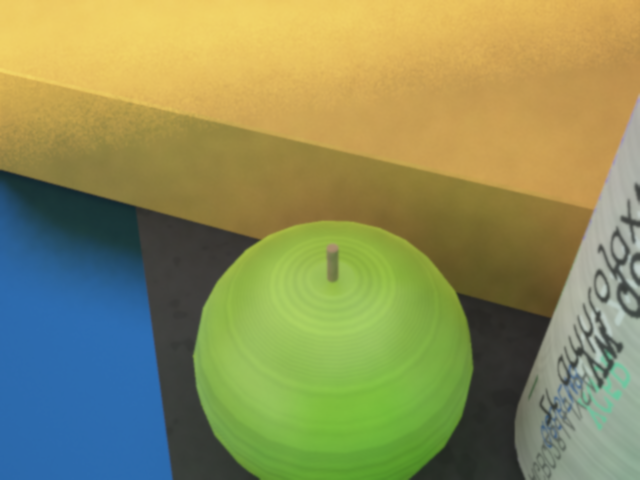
Question: The spot at (338, 353): less than 30cm from camera? (yes/no)
Answer: Yes

Question: Report the depth value at the spot at (629, 299). [centimetres]
Answer: About 13cm

Question: Along the viewing direction, how far away is the spot at (79, 169) (centimetres)?
Answer: About 26cm

Question: In this picture, how far from the camera is the spot at (535, 326) (centimetres)?
Answer: About 23cm

Question: How far from the camera would you say the spot at (315, 334) is (centimetres)?
Answer: About 15cm

Question: Distance from the spot at (337, 60) to the spot at (338, 353) (centimetres)?
Answer: About 12cm

Question: Find the distance between the spot at (337, 60) and the camera. [centimetres]
Answer: About 24cm

